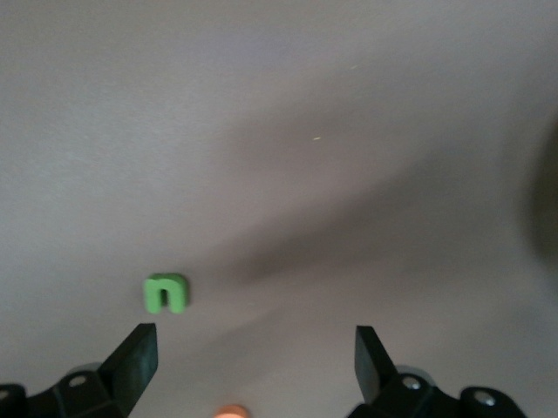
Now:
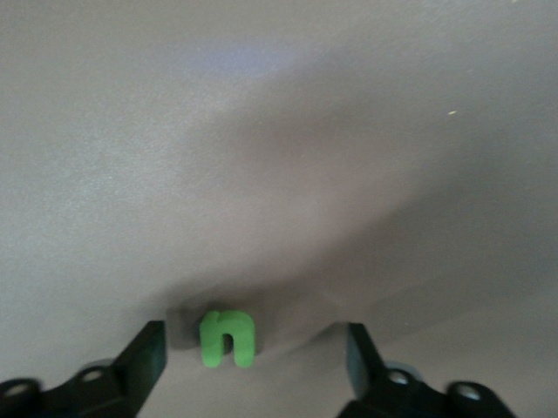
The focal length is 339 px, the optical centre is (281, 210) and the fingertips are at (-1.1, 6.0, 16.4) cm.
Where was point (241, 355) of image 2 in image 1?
[175, 304]
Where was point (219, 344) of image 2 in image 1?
[157, 296]
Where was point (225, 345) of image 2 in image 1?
[162, 297]
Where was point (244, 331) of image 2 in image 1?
[177, 287]
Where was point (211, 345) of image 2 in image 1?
[151, 297]
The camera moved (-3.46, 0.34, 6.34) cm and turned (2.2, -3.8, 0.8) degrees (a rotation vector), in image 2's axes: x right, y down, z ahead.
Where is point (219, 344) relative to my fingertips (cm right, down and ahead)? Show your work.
Same point in image 1: (157, 296)
Lens distortion: small
Without the rotation = (157, 296) rotated by (-2.2, 3.8, -0.8) degrees = (182, 310)
Parallax in x = 182 - 219 = -37 px
Pixels from centre = 182 - 281 = -99 px
Depth = (focal length × move right - pixels from centre × move ahead) / parallax = (339 × (-3.46) - (-99) × 6.34) / (-37) = (-1172.94 - (-627.66)) / (-37) = -545.28 / (-37) = 14.7 cm
Right of the camera = (x - centre x) × depth / focal length = (219 - 281) × 14.7 / 339 = -2.7 cm
Down from the camera = (y - centre y) × depth / focal length = (344 - 210) × 14.7 / 339 = 5.8 cm
Offset = (right, down, depth) - fingertips = (-2.7, 5.8, 14.7) - (-1.1, 6.0, 16.4) = (-1.6, -0.2, -1.7) cm
Would the fingertips close on that exact spot? yes
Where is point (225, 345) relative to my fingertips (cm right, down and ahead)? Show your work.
Same point in image 1: (162, 297)
Lens distortion: small
Without the rotation = (162, 297) rotated by (-2.2, 3.8, -0.8) degrees = (187, 311)
Parallax in x = 187 - 225 = -38 px
Pixels from centre = 187 - 281 = -94 px
Depth = (focal length × move right - pixels from centre × move ahead) / parallax = (339 × (-3.46) - (-94) × 6.34) / (-38) = (-1172.94 - (-595.96)) / (-38) = -576.98 / (-38) = 15.2 cm
Right of the camera = (x - centre x) × depth / focal length = (225 - 281) × 15.2 / 339 = -2.5 cm
Down from the camera = (y - centre y) × depth / focal length = (345 - 210) × 15.2 / 339 = 6.1 cm
Offset = (right, down, depth) - fingertips = (-2.5, 6.1, 15.2) - (-1.1, 6.0, 16.4) = (-1.4, 0.1, -1.2) cm
Would the fingertips close on that exact spot? yes
